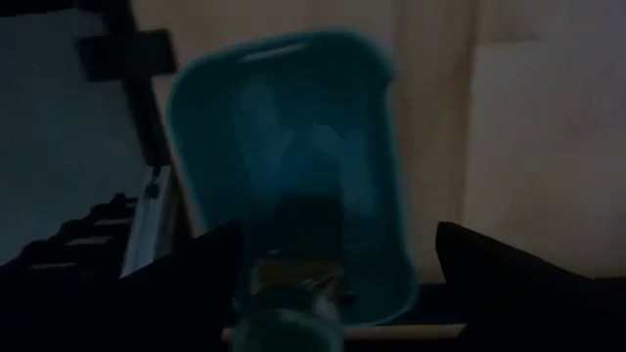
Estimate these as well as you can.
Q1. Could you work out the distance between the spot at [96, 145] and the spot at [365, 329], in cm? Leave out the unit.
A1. 24.3

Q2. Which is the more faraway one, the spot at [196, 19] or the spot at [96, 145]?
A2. spot at [96, 145]

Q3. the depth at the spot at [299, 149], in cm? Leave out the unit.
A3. 20.3

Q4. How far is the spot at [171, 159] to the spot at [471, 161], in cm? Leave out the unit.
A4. 20.1

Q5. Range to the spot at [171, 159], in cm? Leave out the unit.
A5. 22.1

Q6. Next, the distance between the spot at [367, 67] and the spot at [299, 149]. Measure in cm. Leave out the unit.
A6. 6.3

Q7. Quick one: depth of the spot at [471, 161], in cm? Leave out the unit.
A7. 20.4

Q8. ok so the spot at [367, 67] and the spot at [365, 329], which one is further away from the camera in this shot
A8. spot at [365, 329]

